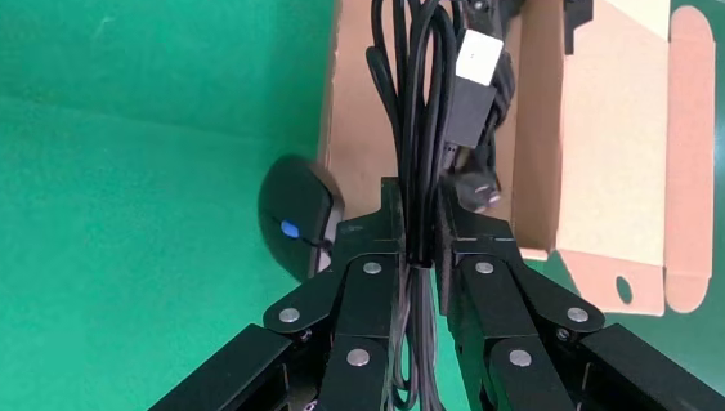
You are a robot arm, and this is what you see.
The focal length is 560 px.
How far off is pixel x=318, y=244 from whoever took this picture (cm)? The distance from the camera to pixel x=318, y=244 comes out to 35.3 cm.
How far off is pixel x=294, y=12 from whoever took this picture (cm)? The distance from the camera to pixel x=294, y=12 comes out to 43.7 cm.
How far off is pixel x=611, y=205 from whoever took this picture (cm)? The distance from the camera to pixel x=611, y=205 comes out to 49.4 cm.
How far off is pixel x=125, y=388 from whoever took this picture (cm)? The distance from the camera to pixel x=125, y=388 comes out to 38.0 cm.
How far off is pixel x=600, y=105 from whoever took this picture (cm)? The distance from the camera to pixel x=600, y=105 comes out to 50.3 cm.
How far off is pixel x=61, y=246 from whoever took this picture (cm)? The distance from the camera to pixel x=61, y=246 comes out to 37.6 cm.
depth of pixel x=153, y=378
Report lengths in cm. In this image, the depth of pixel x=153, y=378 is roughly 38.6 cm.
